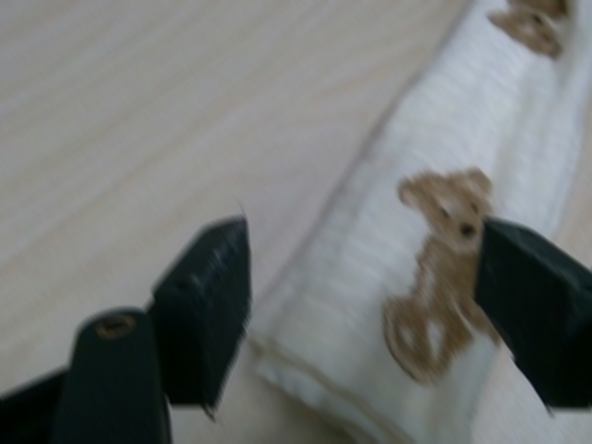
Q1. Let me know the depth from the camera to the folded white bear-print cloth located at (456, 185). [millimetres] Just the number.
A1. 163

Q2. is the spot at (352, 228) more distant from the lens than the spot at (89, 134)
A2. nope

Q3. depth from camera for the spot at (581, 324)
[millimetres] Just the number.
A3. 63

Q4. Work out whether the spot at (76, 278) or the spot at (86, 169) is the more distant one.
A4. spot at (86, 169)

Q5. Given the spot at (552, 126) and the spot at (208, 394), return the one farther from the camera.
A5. spot at (552, 126)

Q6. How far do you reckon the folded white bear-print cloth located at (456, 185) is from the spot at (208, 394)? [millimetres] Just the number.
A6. 131

